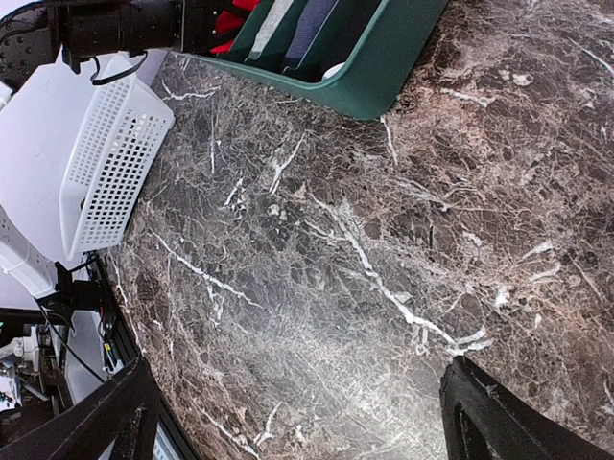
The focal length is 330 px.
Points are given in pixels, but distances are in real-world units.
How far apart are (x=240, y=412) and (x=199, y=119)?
39.5 cm

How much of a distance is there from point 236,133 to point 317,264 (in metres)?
0.201

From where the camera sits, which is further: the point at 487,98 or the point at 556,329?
the point at 487,98

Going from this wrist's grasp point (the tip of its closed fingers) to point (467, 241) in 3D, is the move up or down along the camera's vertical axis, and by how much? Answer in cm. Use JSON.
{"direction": "up", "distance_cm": 4.3}

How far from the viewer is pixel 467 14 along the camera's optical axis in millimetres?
223

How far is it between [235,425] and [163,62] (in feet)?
2.206

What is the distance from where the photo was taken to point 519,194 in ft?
0.628

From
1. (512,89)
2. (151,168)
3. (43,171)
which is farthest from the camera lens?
(43,171)

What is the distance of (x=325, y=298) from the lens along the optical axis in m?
0.278

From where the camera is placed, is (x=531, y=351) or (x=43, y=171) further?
(x=43, y=171)

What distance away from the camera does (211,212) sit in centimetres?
39.5

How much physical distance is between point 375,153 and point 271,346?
20.5cm

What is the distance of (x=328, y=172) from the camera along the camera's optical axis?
29.5 centimetres

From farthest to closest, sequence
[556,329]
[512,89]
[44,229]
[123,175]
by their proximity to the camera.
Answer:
[44,229] → [123,175] → [512,89] → [556,329]

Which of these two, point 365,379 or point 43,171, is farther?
point 43,171

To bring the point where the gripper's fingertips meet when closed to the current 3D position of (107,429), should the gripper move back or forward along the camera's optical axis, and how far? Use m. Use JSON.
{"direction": "back", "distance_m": 0.031}

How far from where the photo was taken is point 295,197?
0.316 metres

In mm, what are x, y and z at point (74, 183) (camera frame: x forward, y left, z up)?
(622, 507, 105)

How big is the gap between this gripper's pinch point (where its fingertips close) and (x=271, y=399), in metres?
0.238

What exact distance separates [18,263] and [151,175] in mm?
273

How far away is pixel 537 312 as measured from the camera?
17.3cm

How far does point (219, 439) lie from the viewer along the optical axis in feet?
1.102

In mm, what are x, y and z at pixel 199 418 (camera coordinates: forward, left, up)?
(364, 128, -244)

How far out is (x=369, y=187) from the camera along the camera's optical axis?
267 mm

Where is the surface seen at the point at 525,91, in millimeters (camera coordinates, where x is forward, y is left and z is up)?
(191, -171, 104)

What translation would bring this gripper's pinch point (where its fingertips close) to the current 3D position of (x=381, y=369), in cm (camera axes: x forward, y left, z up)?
(14.2, -6.5, -5.8)

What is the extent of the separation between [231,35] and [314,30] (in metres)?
0.113
